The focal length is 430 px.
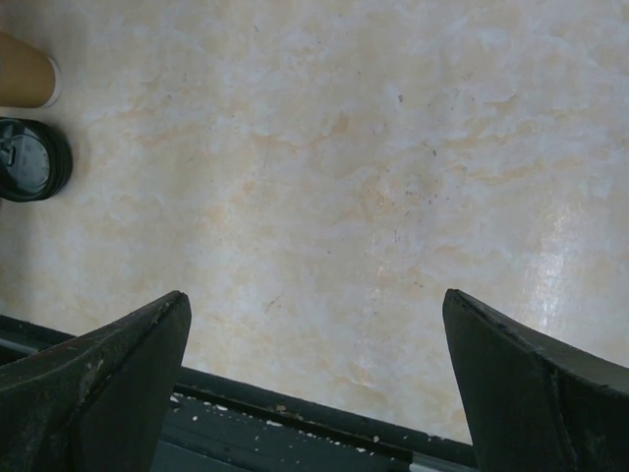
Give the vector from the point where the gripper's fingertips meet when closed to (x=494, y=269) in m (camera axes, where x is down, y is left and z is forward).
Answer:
(0.008, -0.154, 0.211)

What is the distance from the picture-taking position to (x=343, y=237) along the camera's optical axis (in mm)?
402

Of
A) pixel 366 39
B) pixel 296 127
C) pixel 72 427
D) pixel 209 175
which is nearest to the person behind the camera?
pixel 72 427

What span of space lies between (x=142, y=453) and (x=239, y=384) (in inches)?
14.58

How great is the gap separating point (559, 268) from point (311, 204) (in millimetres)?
224

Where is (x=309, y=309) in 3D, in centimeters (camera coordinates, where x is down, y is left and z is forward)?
(7.3, 0.5, 42.2)

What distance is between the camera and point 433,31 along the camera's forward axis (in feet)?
1.167

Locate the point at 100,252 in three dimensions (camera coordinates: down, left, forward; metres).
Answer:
(0.019, 0.250, 0.503)

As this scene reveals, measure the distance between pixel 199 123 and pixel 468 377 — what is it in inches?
15.36

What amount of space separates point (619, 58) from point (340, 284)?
29.2cm

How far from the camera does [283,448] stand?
0.448 metres

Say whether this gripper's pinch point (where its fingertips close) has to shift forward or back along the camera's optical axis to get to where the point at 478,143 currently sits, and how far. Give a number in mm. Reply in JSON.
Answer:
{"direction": "forward", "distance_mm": 205}

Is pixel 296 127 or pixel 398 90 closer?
pixel 398 90

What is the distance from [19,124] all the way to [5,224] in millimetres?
150

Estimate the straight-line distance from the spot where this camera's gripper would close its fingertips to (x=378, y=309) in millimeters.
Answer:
261

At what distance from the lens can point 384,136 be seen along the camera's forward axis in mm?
379

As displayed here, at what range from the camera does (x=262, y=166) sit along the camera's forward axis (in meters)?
0.422

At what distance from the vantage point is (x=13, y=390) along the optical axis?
6.7 cm

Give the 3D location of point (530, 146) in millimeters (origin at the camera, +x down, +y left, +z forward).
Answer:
(-73, -176, 340)

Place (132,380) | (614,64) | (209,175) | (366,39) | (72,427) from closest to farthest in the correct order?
(72,427), (132,380), (614,64), (366,39), (209,175)

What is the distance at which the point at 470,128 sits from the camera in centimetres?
35.5

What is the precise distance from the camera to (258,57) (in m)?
0.411

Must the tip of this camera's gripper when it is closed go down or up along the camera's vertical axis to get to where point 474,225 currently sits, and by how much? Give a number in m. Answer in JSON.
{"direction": "up", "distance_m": 0.030}

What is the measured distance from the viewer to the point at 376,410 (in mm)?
410

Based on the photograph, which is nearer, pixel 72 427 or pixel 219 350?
pixel 72 427

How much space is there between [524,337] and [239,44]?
401 mm

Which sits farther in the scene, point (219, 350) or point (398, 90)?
point (219, 350)
